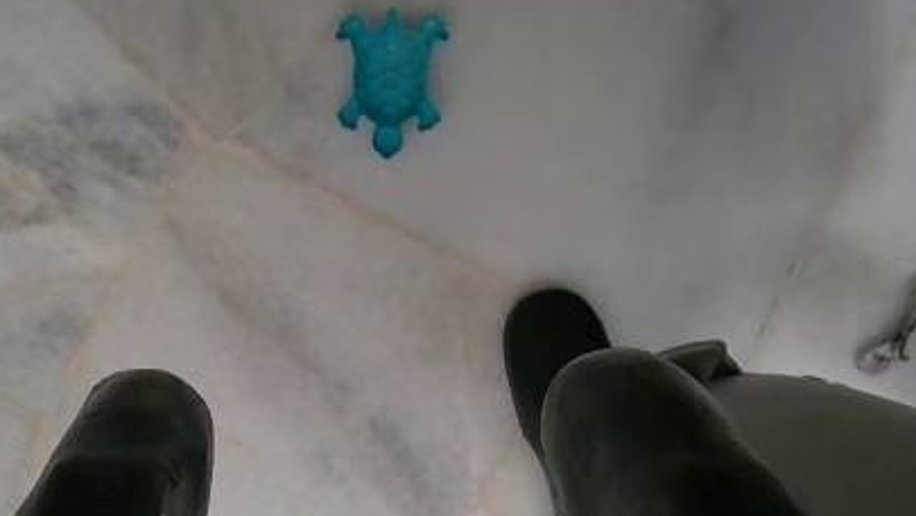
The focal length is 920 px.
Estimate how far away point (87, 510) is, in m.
0.071
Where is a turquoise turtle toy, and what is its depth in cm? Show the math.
Position in the image: (387, 75)
Endpoints: (392, 10), (396, 152)
Apparent span = sqrt((396 - 392)^2 + (152 - 10)^2) = 142 px
True span ≈ 8.9 cm
Distance = focal length * true span / apparent span = 920 * 8.9 / 142 = 57.7 cm
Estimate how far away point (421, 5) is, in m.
0.597
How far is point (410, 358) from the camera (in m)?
0.632
